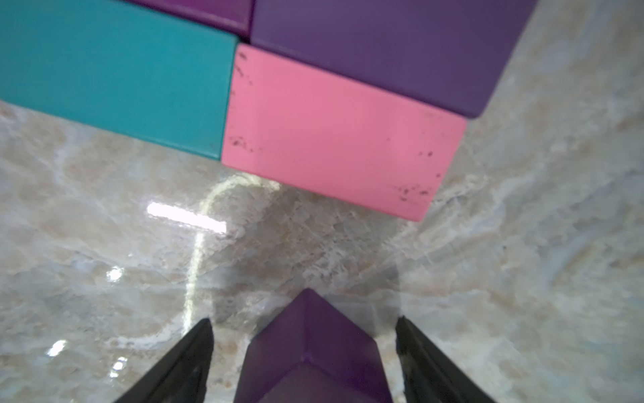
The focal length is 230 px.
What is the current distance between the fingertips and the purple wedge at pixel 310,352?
approximately 0.028m
